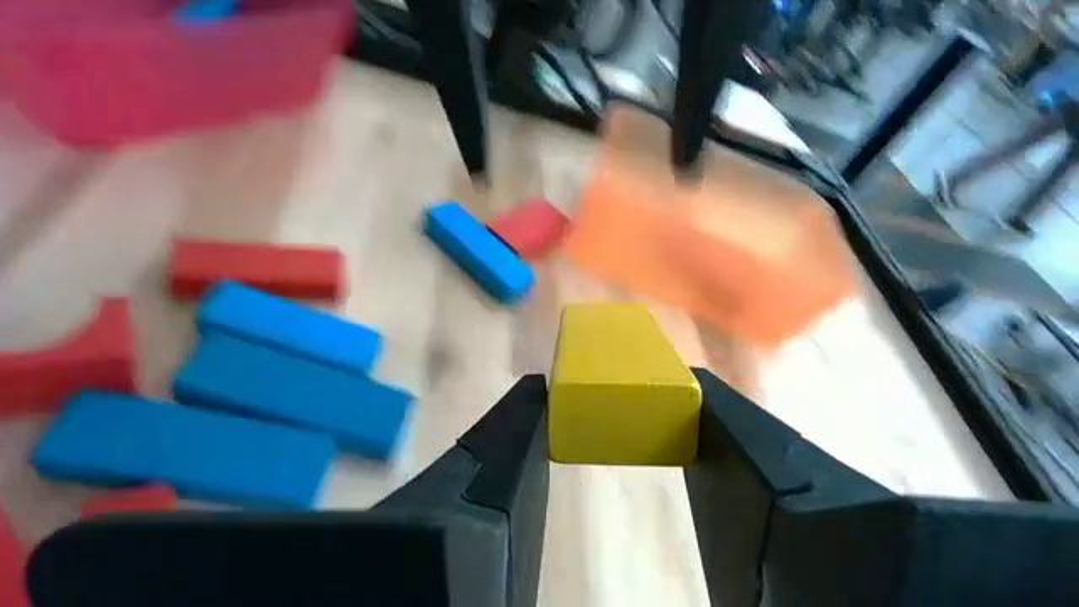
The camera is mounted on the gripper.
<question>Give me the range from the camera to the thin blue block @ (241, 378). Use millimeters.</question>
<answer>The camera is 219mm from the thin blue block @ (241, 378).</answer>
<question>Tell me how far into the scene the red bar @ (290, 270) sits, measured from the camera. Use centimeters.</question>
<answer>It's 26.2cm away.</answer>
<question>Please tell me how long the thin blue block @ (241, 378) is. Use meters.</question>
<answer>Looks like 0.088m.</answer>
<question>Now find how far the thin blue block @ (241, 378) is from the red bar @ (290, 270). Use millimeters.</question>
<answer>approx 64mm</answer>
